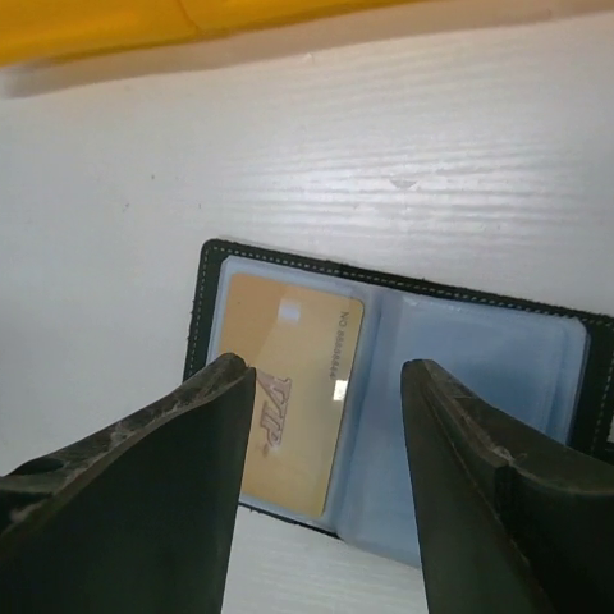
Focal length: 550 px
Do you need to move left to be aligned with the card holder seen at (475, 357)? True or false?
False

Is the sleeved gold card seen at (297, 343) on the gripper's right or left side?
left

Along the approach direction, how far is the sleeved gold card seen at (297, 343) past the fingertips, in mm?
42 millimeters from the fingertips.

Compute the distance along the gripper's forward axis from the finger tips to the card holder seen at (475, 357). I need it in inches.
Close to 1.1 inches.

